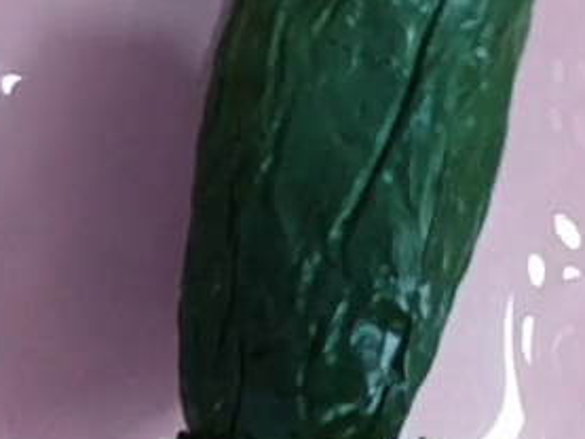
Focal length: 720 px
From the lens, the spot at pixel column 389, row 425 is about 0.087 m away.
From the lens, the spot at pixel column 389, row 288 is about 0.080 m away.
From the lens, the spot at pixel column 243, row 429 is about 0.086 m away.
